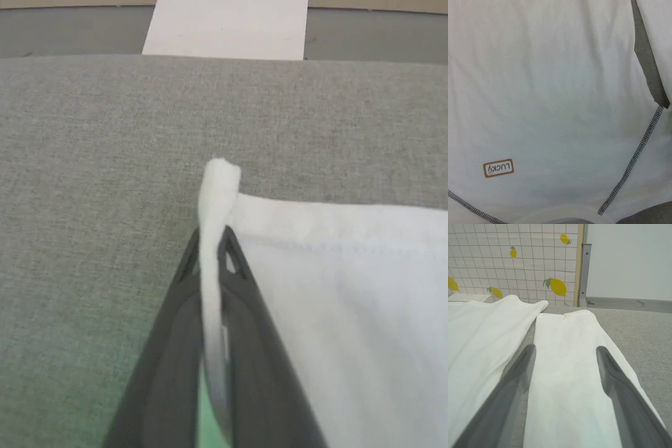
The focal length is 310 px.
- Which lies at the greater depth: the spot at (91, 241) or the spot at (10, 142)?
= spot at (10, 142)
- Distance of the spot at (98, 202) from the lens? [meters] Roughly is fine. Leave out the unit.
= 0.13
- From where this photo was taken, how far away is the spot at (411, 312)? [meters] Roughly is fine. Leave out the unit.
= 0.10
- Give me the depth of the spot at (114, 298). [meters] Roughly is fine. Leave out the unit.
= 0.11
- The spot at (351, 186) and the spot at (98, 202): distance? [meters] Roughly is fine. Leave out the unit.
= 0.10
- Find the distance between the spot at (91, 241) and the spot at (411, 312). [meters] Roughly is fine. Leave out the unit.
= 0.12
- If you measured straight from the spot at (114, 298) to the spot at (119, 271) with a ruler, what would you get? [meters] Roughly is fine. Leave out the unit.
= 0.01
